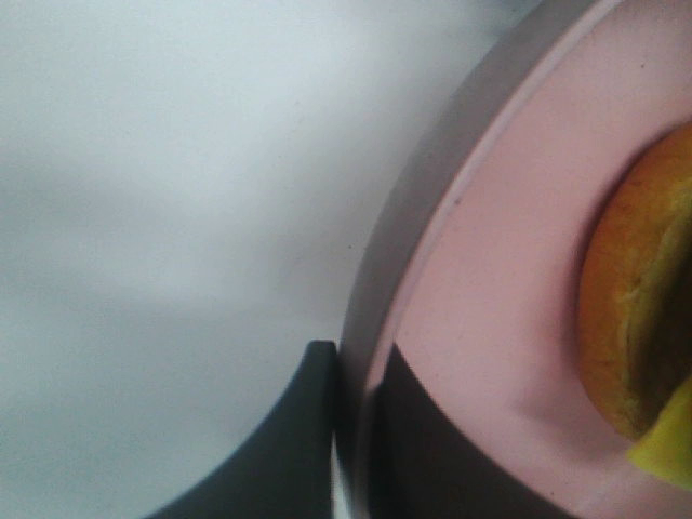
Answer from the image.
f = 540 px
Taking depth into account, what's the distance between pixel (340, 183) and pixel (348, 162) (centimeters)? 0.8cm
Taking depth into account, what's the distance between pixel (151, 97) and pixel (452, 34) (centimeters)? 10.9cm
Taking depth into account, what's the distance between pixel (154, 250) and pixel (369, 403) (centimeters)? 10.4cm
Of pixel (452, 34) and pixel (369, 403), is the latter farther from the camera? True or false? false
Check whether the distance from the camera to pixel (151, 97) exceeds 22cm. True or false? false
